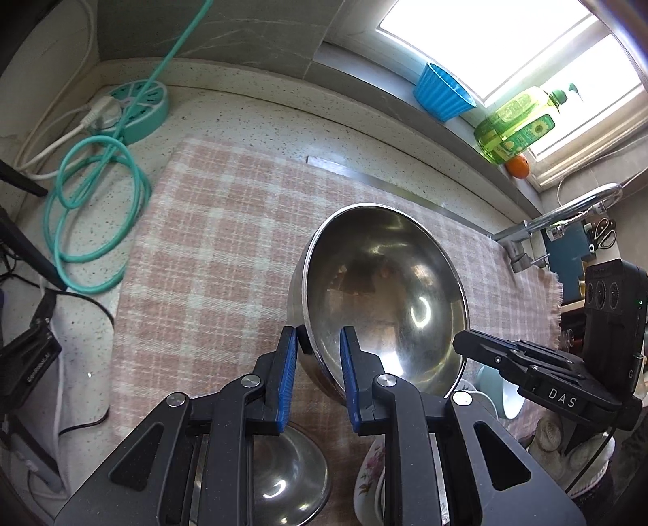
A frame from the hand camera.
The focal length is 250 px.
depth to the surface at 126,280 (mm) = 149
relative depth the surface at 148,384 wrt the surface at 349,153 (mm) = -193
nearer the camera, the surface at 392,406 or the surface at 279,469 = surface at 392,406
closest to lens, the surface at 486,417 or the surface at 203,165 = surface at 486,417
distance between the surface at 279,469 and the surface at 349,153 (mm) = 384
